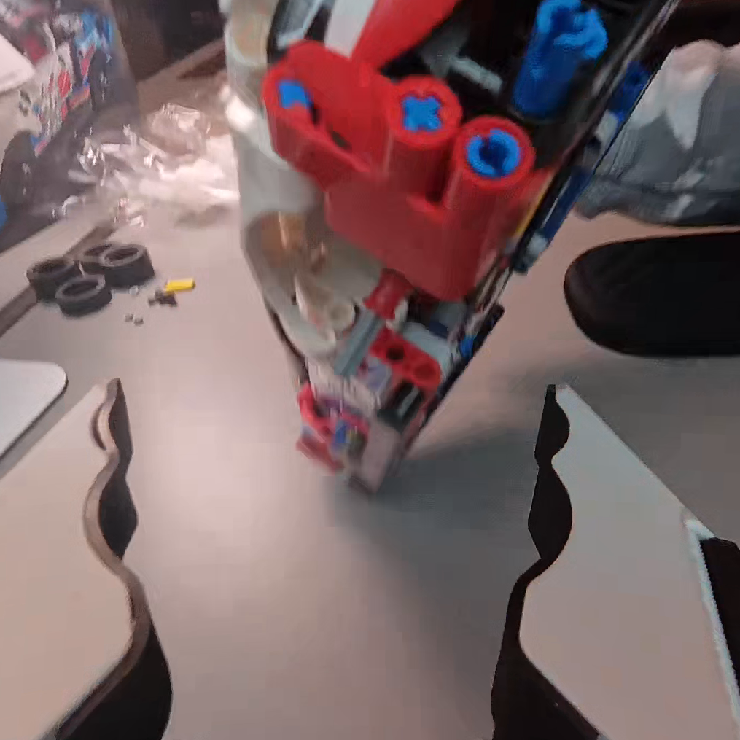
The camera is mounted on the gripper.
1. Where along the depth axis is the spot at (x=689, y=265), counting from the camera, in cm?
41.1
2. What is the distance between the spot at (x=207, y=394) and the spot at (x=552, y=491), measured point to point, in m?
0.312
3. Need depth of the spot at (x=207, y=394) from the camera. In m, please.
0.382
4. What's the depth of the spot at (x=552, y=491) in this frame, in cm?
10.3
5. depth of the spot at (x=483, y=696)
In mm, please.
212
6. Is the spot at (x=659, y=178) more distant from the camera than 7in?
yes
